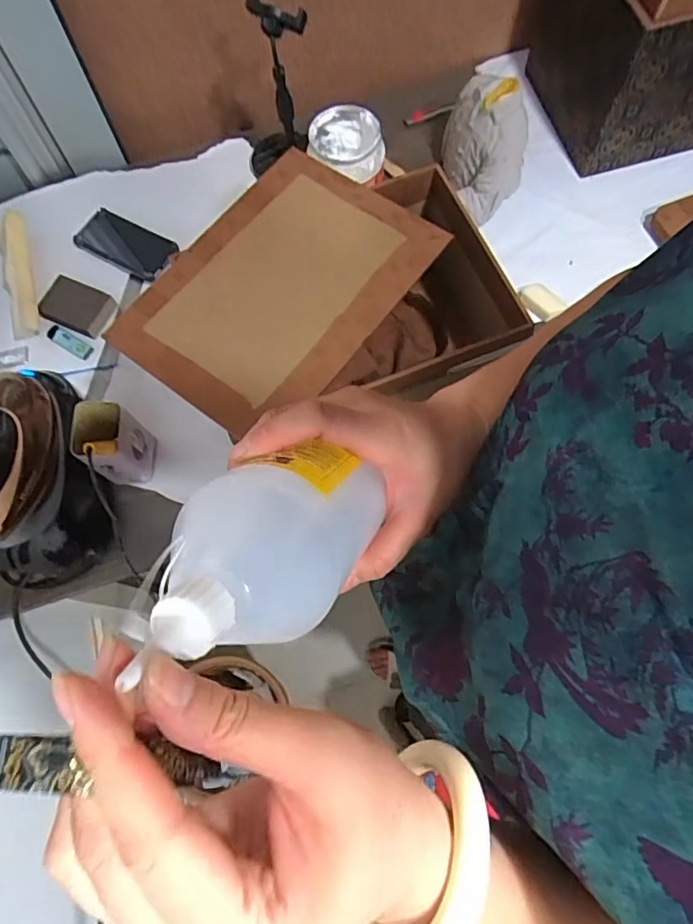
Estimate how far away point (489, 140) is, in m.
0.822
